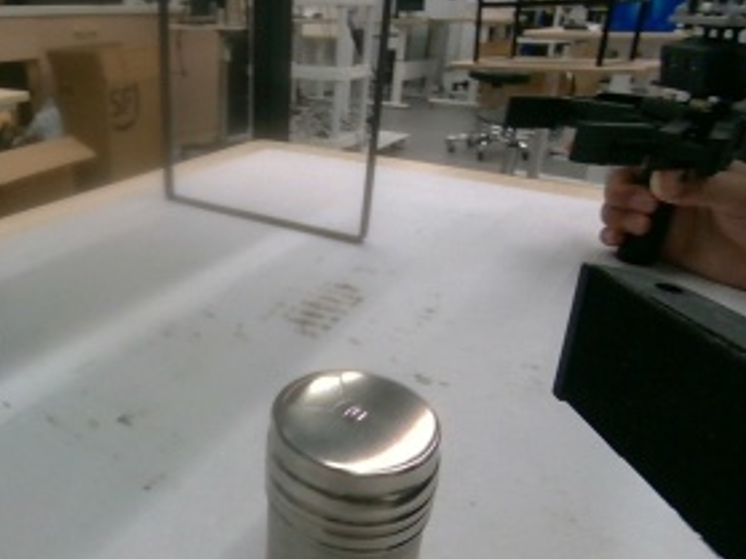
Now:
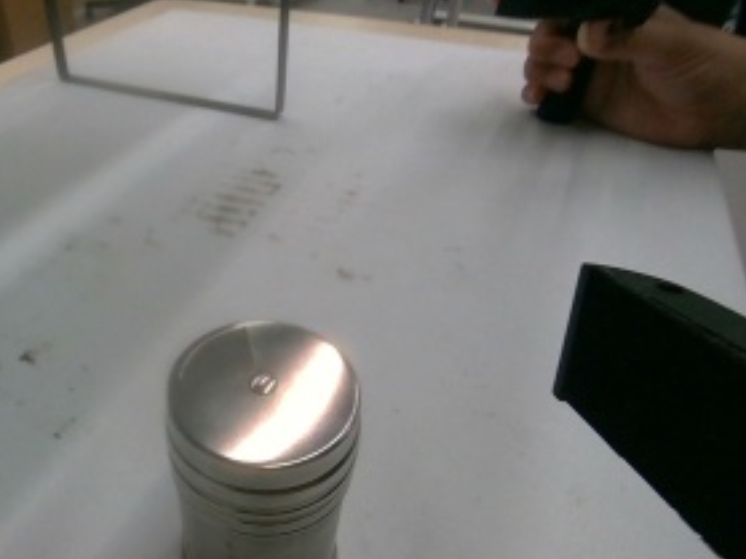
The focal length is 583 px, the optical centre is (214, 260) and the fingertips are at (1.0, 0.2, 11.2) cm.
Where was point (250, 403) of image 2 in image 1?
[343, 426]
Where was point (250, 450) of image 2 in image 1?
[341, 459]
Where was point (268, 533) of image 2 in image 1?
[353, 548]
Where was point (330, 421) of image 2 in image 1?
[412, 445]
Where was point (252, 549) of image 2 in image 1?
out of view
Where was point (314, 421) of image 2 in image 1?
[398, 443]
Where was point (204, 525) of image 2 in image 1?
[292, 542]
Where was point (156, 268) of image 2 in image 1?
[244, 358]
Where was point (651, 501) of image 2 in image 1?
out of view
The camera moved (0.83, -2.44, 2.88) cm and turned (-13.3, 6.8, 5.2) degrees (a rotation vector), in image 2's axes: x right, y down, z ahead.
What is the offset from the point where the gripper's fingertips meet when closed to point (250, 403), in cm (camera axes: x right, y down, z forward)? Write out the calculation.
In image 1: (343, 426)
Lens distortion: small
Corrected for the turn = (343, 426) rotated by (13.3, -6.8, -5.2) degrees = (276, 276)
Parallax in y = 276 - 403 = -127 px
Pixels from centre = 276 - 260 = 16 px
Depth = (focal length × move down - pixels from centre × move ahead) / parallax = (583 × (-2.44) - 16 × 2.88) / (-127) = (-1422.52 - 46.08) / (-127) = -1468.6 / (-127) = 11.6 cm
Right of the camera = (x - centre x) × depth / focal length = (250 - 214) × 11.6 / 583 = 0.7 cm
Down from the camera = (y - centre y) × depth / focal length = (403 - 260) × 11.6 / 583 = 2.8 cm
Offset = (right, down, depth) - fingertips = (0.7, 2.8, 11.6) - (1.0, 0.2, 11.2) = (-0.3, 2.6, 0.4) cm
Would closing now pinch that exact spot? no
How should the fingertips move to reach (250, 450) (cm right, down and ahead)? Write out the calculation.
In image 1: (341, 459)
Lens distortion: small
Corrected for the turn = (341, 459) rotated by (13.3, -6.8, -5.2) degrees = (276, 306)
Parallax in y = 306 - 450 = -144 px
Pixels from centre = 306 - 260 = 46 px
Depth = (focal length × move down - pixels from centre × move ahead) / parallax = (583 × (-2.44) - 46 × 2.88) / (-144) = (-1422.52 - 132.48) / (-144) = -1555 / (-144) = 10.8 cm
Right of the camera = (x - centre x) × depth / focal length = (250 - 214) × 10.8 / 583 = 0.7 cm
Down from the camera = (y - centre y) × depth / focal length = (450 - 260) × 10.8 / 583 = 3.5 cm
Offset = (right, down, depth) - fingertips = (0.7, 3.5, 10.8) - (1.0, 0.2, 11.2) = (-0.3, 3.3, -0.4) cm
Would closing now pinch that exact spot? no
